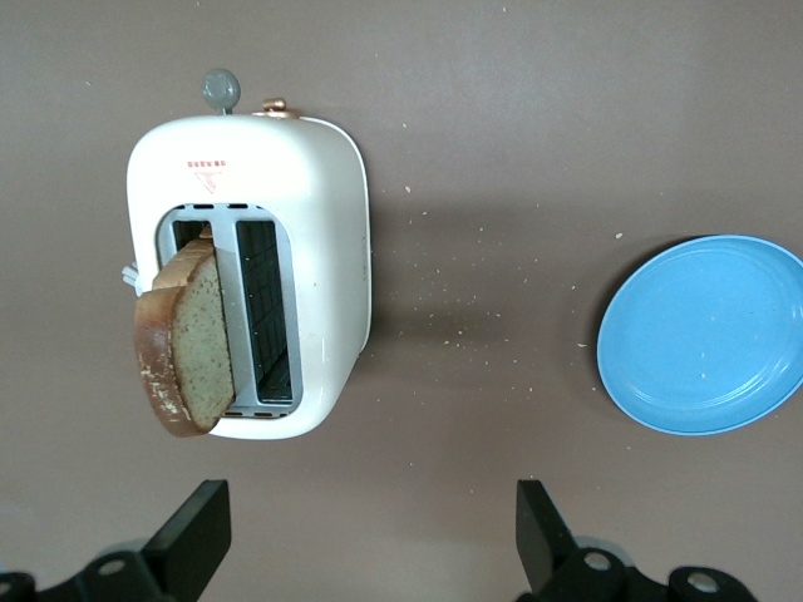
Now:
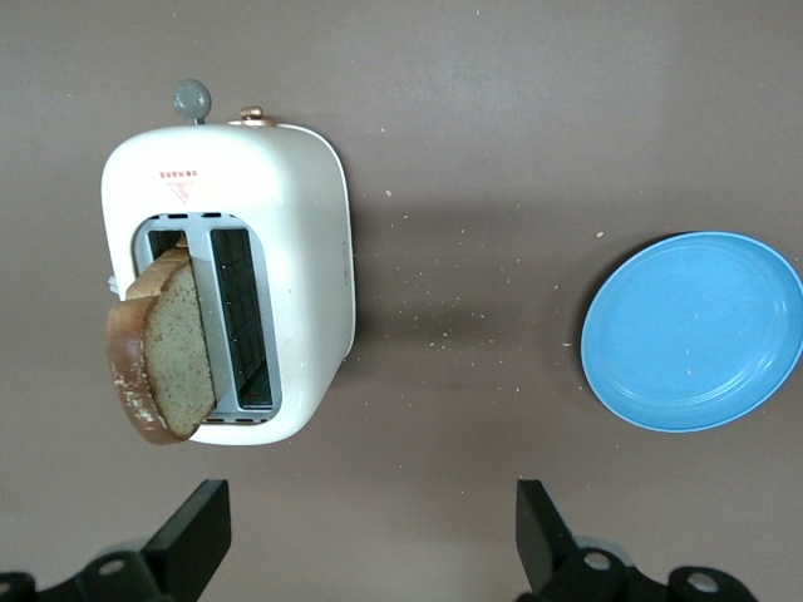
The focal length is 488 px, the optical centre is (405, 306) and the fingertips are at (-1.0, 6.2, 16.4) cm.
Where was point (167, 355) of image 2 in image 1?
[192, 347]
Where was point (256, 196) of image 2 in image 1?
[284, 187]
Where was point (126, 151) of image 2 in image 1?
[153, 139]
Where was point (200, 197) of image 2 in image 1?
[227, 188]
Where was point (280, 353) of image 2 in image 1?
[302, 347]
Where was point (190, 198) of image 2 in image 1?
[217, 189]
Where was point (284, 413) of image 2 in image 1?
[304, 407]
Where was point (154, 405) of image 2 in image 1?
[180, 397]
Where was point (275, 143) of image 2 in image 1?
[303, 135]
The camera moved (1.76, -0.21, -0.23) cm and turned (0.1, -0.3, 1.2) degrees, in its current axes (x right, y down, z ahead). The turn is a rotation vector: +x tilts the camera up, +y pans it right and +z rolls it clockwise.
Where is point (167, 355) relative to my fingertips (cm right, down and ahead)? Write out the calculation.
In image 1: (192, 347)
Lens distortion: small
Without the rotation = (192, 347) rotated by (-0.1, 0.3, -1.2) degrees = (196, 352)
Disparity in x = 196 - 167 = 29 px
Pixels from centre = 196 - 405 = -209 px
Depth = (focal length × move right - pixels from centre × move ahead) / disparity = (488 × 1.76 - (-209) × (-0.23)) / 29 = (858.88 - 48.07) / 29 = 810.81 / 29 = 28.0 cm
Right of the camera = (x - centre x) × depth / focal length = (167 - 405) × 28.0 / 488 = -13.7 cm
Down from the camera = (y - centre y) × depth / focal length = (355 - 306) × 28.0 / 488 = 2.8 cm
Offset = (right, down, depth) - fingertips = (-13.7, 2.8, 28.0) - (-1.0, 6.2, 16.4) = (-12.7, -3.4, 11.6) cm
Would the fingertips close on that exact spot? no
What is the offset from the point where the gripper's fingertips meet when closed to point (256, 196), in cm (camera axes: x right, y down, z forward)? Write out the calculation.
In image 1: (284, 187)
Lens distortion: small
Without the rotation = (284, 187) rotated by (-0.1, 0.3, -1.2) degrees = (284, 191)
Disparity in x = 284 - 256 = 28 px
Pixels from centre = 284 - 405 = -121 px
Depth = (focal length × move right - pixels from centre × move ahead) / disparity = (488 × 1.76 - (-121) × (-0.23)) / 28 = (858.88 - 27.83) / 28 = 831.05 / 28 = 29.7 cm
Right of the camera = (x - centre x) × depth / focal length = (256 - 405) × 29.7 / 488 = -9.1 cm
Down from the camera = (y - centre y) × depth / focal length = (196 - 306) × 29.7 / 488 = -6.7 cm
Offset = (right, down, depth) - fingertips = (-9.1, -6.7, 29.7) - (-1.0, 6.2, 16.4) = (-8.1, -12.9, 13.3) cm
Would the fingertips close on that exact spot? no
